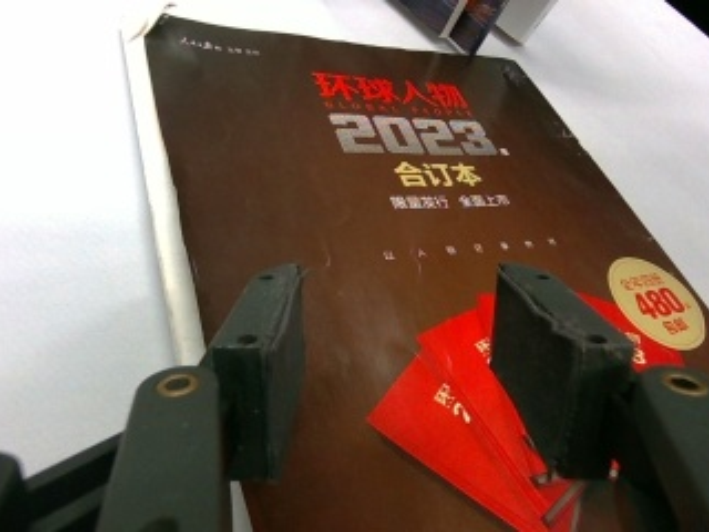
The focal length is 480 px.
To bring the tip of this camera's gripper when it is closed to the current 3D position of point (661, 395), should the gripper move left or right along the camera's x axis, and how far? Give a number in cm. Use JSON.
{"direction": "right", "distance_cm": 2.9}

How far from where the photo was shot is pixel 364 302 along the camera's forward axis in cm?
15.0

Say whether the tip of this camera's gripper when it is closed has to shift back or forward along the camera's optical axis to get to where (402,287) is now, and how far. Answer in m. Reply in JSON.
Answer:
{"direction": "forward", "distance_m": 0.044}

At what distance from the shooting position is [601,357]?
0.071 m

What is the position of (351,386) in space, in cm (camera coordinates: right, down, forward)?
(-0.1, 3.3, 13.2)

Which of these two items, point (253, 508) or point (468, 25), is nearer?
point (253, 508)

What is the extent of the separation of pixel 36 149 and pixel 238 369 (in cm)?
12.6

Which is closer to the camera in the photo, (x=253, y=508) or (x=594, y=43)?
(x=253, y=508)

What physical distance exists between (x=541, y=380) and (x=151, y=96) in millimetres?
160

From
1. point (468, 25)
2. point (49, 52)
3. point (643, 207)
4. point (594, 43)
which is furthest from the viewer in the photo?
point (594, 43)

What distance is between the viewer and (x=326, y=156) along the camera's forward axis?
0.184 metres

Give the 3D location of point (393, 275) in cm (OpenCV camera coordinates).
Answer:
(1.3, 0.3, 16.0)

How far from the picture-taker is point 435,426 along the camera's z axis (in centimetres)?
13.2

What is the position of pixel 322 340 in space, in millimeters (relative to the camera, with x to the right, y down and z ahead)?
(-9, 21, 138)

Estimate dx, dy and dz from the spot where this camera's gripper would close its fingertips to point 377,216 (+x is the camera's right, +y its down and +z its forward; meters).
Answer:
(-0.003, -0.025, 0.060)

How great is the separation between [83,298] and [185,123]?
73 millimetres

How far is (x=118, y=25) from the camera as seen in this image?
0.199 meters

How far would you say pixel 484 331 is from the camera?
15.7 centimetres

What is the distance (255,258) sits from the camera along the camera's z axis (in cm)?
14.6

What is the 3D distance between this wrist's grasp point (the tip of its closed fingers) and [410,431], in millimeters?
41

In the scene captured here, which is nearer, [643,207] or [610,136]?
[643,207]

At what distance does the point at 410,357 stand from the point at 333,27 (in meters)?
0.190

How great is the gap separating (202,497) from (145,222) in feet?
0.378

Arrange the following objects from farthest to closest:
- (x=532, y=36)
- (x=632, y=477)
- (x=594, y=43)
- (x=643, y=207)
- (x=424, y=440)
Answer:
(x=594, y=43) → (x=532, y=36) → (x=643, y=207) → (x=424, y=440) → (x=632, y=477)

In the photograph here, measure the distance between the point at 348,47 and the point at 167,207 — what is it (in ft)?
0.456

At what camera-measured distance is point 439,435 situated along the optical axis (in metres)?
0.131

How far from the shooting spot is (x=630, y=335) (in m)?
0.176
